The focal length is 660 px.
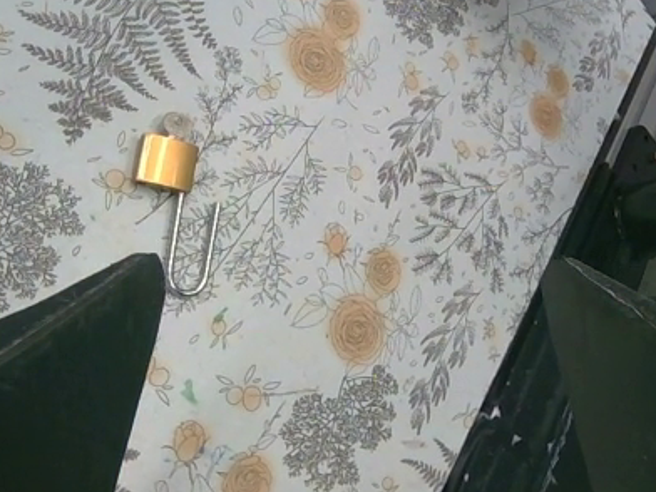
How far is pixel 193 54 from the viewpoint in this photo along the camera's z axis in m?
0.37

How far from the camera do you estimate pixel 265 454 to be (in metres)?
0.36

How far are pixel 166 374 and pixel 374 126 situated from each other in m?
0.20

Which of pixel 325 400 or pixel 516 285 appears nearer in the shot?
pixel 325 400

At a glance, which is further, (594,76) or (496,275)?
(594,76)

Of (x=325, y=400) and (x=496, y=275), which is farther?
(x=496, y=275)

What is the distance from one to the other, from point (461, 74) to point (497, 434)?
259 millimetres

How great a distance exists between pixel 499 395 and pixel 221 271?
21.9 cm

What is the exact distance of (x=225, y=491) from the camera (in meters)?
0.34

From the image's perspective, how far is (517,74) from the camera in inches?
20.40

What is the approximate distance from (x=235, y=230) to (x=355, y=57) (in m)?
0.15

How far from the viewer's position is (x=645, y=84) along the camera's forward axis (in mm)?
622

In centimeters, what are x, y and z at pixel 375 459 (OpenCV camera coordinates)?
(2.8, 12.4, 39.3)

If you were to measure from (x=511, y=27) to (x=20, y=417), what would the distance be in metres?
0.51

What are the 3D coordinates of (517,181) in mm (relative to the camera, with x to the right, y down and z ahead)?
(147, -50, 497)

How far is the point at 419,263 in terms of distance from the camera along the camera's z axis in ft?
1.42

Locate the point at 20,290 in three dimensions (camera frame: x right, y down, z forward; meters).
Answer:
(-0.140, 0.020, 0.308)

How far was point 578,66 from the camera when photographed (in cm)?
56.5

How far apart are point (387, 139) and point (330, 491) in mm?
218

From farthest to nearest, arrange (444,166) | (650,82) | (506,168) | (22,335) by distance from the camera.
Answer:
(650,82)
(506,168)
(444,166)
(22,335)

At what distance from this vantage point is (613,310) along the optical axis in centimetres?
11.2

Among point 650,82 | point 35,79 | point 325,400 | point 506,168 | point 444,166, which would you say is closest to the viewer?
point 35,79

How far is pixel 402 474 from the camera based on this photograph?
40.1cm
